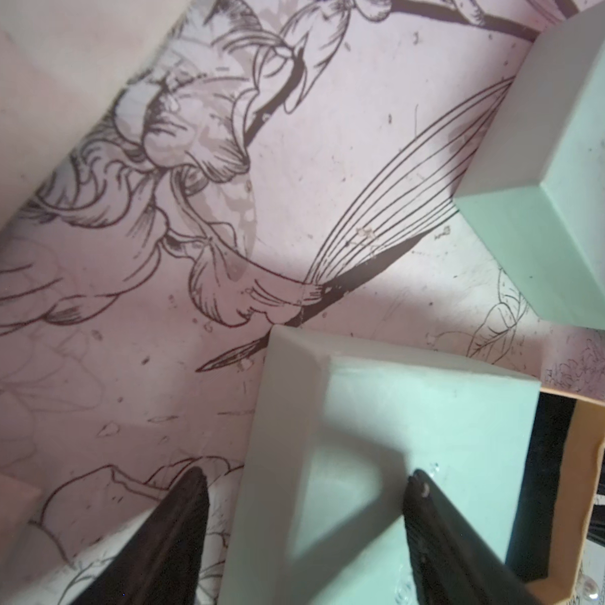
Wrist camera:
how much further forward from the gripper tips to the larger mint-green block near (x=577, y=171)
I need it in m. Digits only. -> 0.062
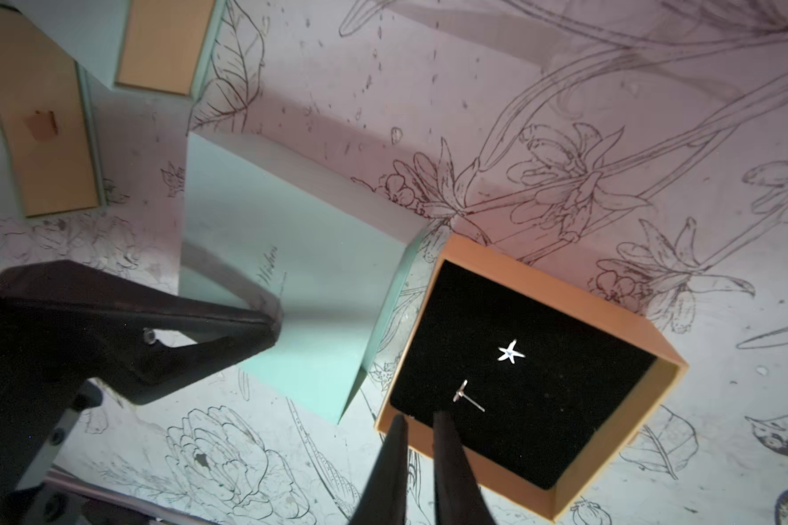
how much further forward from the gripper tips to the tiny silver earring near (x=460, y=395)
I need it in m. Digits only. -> 0.035
